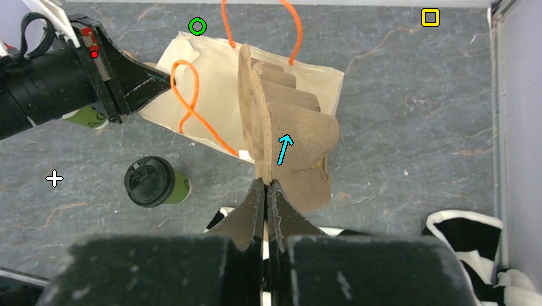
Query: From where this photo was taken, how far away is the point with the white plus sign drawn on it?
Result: 64.0cm
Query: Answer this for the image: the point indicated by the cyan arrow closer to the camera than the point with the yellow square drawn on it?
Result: yes
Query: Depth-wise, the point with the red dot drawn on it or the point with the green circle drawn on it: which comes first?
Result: the point with the red dot drawn on it
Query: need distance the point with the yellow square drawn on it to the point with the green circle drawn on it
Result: 53.2cm
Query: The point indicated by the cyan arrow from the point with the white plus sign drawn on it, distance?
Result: 71.8cm
